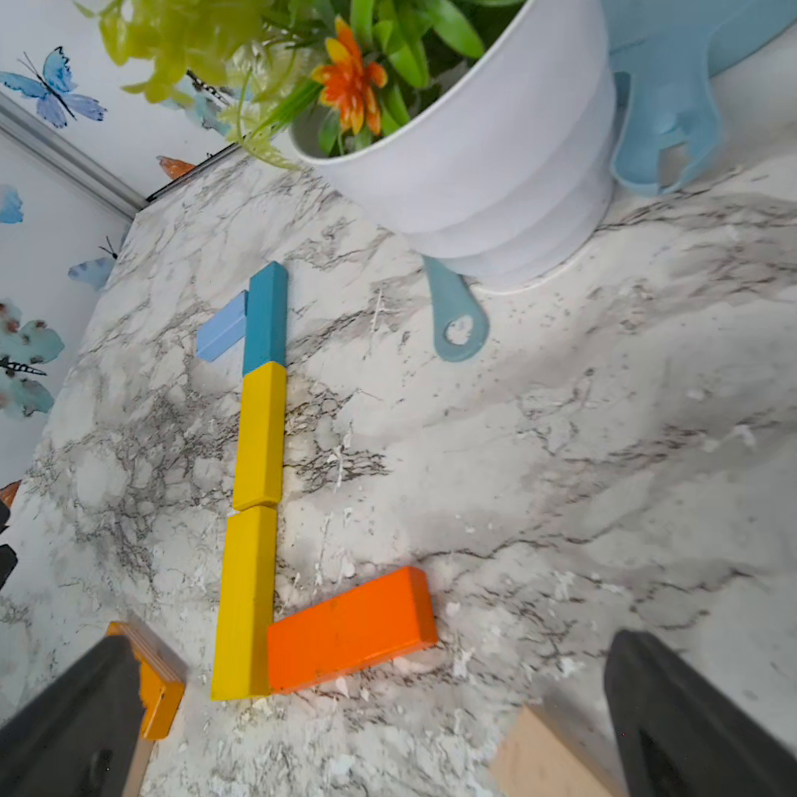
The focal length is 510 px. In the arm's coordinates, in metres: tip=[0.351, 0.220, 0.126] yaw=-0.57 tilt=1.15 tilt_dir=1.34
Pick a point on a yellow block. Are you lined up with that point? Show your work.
Yellow block: at (249, 549)
Spot straight below the gripper: (577, 697)
Error right in the image ≈ -0.163 m
Error up in the image ≈ 0.070 m
Image right, in the arm's axes = (cos(yaw), sin(yaw)) = (cos(-0.57), sin(-0.57)) = (0.842, -0.540)
Image up, in the arm's axes = (-sin(yaw), cos(yaw)) = (0.540, 0.842)
Move = error right × image right + error up × image up = -0.163 × (0.842, -0.540) + 0.070 × (0.540, 0.842) = (-0.099, 0.147) m
New position = tip + move = (0.351, 0.220) + (-0.099, 0.147) = (0.252, 0.367) m
Length of the move = √((-0.099)² + 0.147²) = 0.177 m
Lined up (within 0.02 m)? 0.177 ≥ 0.02, so no
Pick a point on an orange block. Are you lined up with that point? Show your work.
Orange block: at (370, 624)
Spot straight below the gripper: (577, 697)
Error right in the image ≈ -0.078 m
Error up in the image ≈ 0.027 m
Image right, in the arm's axes = (cos(yaw), sin(yaw)) = (cos(-0.57), sin(-0.57)) = (0.842, -0.540)
Image up, in the arm's axes = (-sin(yaw), cos(yaw)) = (0.540, 0.842)
Move = error right × image right + error up × image up = -0.078 × (0.842, -0.540) + 0.027 × (0.540, 0.842) = (-0.051, 0.065) m
New position = tip + move = (0.351, 0.220) + (-0.051, 0.065) = (0.300, 0.285) m
Length of the move = √((-0.051)² + 0.065²) = 0.083 m
Lined up (within 0.02 m)? 0.083 ≥ 0.02, so no
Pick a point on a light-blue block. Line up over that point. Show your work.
Light-blue block: at (224, 329)
Spot straight below the gripper: (577, 697)
Error right in the image ≈ -0.215 m
Error up in the image ≈ 0.239 m
Image right, in the arm's axes = (cos(yaw), sin(yaw)) = (cos(-0.57), sin(-0.57)) = (0.842, -0.540)
Image up, in the arm's axes = (-sin(yaw), cos(yaw)) = (0.540, 0.842)
Move = error right × image right + error up × image up = -0.215 × (0.842, -0.540) + 0.239 × (0.540, 0.842) = (-0.052, 0.317) m
New position = tip + move = (0.351, 0.220) + (-0.052, 0.317) = (0.299, 0.537) m
Length of the move = √((-0.052)² + 0.317²) = 0.321 m
Lined up before moving (within 0.02 m)? 0.321 ≥ 0.02, so no
